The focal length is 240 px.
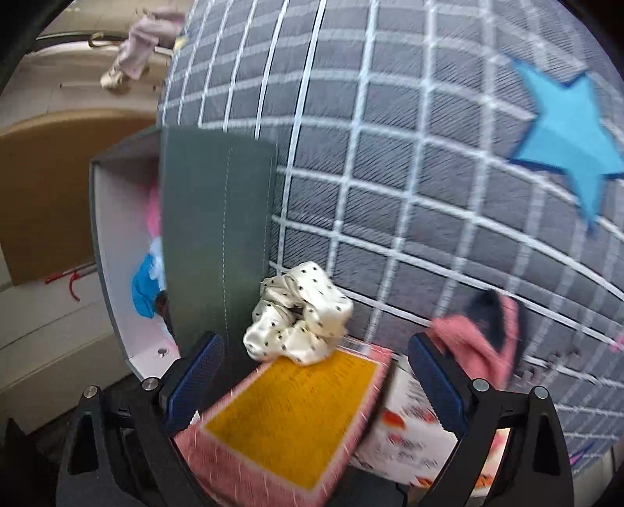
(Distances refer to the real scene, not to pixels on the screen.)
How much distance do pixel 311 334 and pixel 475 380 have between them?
0.309 feet

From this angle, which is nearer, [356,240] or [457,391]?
[457,391]

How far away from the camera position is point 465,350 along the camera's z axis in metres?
0.107

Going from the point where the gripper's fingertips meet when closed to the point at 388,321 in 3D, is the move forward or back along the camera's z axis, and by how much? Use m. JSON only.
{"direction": "forward", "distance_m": 0.037}

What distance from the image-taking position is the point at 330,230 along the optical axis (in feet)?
0.545

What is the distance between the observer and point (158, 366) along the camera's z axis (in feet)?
0.884

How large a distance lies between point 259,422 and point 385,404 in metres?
0.074

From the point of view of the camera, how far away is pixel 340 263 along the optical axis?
170mm

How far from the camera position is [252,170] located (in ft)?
0.494

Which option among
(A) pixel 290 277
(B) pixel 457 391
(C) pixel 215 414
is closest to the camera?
(B) pixel 457 391

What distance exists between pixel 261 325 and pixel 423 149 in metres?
0.151

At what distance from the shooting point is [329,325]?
0.463 feet

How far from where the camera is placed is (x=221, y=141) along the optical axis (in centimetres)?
11.9

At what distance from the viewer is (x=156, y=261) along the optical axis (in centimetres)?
21.0

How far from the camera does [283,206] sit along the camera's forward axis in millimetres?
176

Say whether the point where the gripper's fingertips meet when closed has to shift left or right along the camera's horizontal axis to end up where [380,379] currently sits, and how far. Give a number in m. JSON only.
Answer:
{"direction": "right", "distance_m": 0.042}

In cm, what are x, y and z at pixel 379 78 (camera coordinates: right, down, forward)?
(4.3, -12.4, 11.8)

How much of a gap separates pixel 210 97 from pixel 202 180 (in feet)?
0.468

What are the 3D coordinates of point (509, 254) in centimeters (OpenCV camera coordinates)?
(12.3, -0.8, 11.4)

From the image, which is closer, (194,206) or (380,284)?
(194,206)

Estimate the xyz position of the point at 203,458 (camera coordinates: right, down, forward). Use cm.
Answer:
(-5.2, 9.0, 7.7)

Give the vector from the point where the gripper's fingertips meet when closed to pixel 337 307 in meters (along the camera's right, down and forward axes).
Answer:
(0.013, -0.011, 0.016)

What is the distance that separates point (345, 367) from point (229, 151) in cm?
15.6

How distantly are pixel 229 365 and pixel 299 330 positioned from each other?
92 millimetres

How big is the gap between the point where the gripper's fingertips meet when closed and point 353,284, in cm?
5.5

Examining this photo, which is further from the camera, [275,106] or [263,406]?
[275,106]

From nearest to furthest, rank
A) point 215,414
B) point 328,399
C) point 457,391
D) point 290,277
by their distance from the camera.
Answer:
point 457,391
point 215,414
point 328,399
point 290,277
